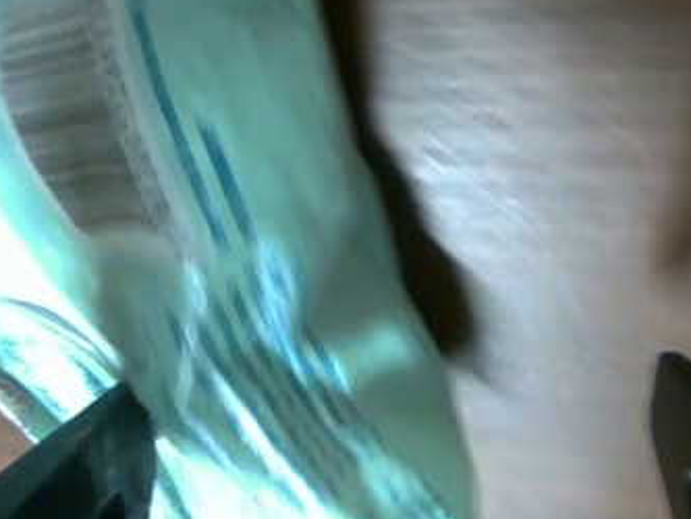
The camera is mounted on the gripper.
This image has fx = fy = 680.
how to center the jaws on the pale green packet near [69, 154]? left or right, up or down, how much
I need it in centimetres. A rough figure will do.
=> 3 left; 4 up
